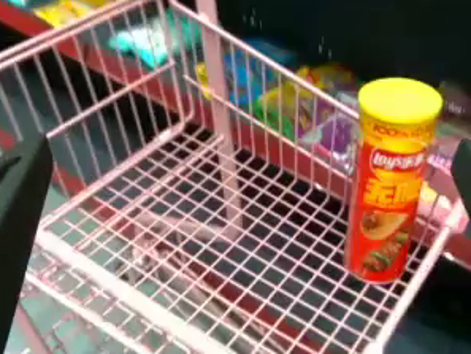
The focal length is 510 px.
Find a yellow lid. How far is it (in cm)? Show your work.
Location: (398, 100)
Edge pixels: (359, 101), (441, 101)
Size in the image = 441 − 359 = 82 px
True size ≈ 6.9 cm
Distance from the camera = focal length × true size ÷ size in the image = 510 × 6.9 ÷ 82 = 42.9 cm
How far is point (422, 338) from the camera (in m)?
1.05
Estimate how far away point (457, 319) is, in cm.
107.9
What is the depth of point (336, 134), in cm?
84.5
